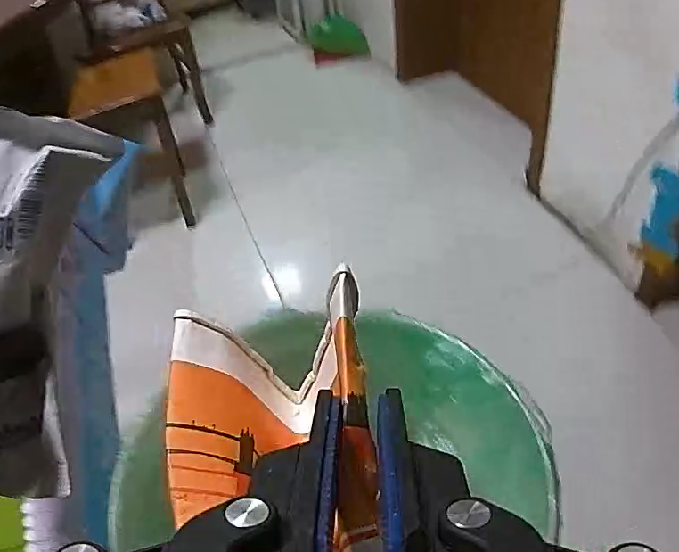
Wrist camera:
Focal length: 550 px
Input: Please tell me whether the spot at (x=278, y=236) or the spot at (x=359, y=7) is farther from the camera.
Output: spot at (x=359, y=7)
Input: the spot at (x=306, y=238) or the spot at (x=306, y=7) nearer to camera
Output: spot at (x=306, y=238)
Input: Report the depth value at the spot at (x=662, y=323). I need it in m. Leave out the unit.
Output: 1.23
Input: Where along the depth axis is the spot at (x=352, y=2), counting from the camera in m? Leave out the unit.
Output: 2.34
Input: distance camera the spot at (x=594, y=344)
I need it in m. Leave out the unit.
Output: 1.22
